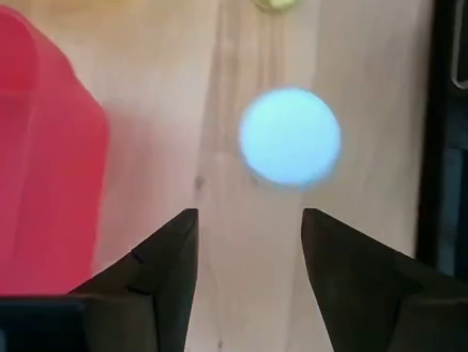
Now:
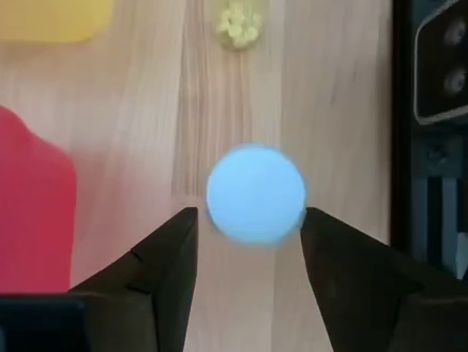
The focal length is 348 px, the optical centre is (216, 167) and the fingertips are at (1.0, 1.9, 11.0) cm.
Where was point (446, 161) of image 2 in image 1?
out of view
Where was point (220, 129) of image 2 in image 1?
[252, 86]
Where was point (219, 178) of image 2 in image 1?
[254, 124]
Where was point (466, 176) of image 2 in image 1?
out of view
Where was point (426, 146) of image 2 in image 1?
[463, 116]
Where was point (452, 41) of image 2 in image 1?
out of view
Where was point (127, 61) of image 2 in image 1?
[165, 19]
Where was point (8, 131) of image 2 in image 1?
[55, 69]
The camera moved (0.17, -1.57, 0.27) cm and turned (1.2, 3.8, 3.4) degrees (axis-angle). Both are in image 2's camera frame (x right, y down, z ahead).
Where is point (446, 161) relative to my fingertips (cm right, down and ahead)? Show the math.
Same point in image 1: out of view, so can't triangulate
Estimated depth: about 14.5 cm
Right of the camera = (x - centre x) * depth / focal length = (446 - 216) * 14.5 / 348 = 9.6 cm
Down from the camera = (y - centre y) * depth / focal length = (161 - 167) * 14.5 / 348 = -0.2 cm
From the fingertips = (right, down, depth) - fingertips = (9.6, -0.2, 14.5) - (1.0, 1.9, 11.0) = (8.6, -2.1, 3.5) cm
Between the fingers? no
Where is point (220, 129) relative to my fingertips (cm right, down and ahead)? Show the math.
Same point in image 1: (252, 86)
Lens distortion: small
Without the rotation = (252, 86) rotated by (-1.2, -3.8, -3.4) degrees = (224, 93)
Parallax in y = 93 - 129 = -36 px
Pixels from centre = 93 - 167 = -74 px
Depth = (focal length * move down - pixels from centre * move ahead) / parallax = (348 * (-1.57) - (-74) * 0.27) / (-36) = (-546.36 - (-19.98)) / (-36) = -526.38 / (-36) = 14.6 cm
Right of the camera = (x - centre x) * depth / focal length = (220 - 216) * 14.6 / 348 = 0.2 cm
Down from the camera = (y - centre y) * depth / focal length = (129 - 167) * 14.6 / 348 = -1.6 cm
From the fingertips = (right, down, depth) - fingertips = (0.2, -1.6, 14.6) - (1.0, 1.9, 11.0) = (-0.8, -3.5, 3.6) cm
Between the fingers? no
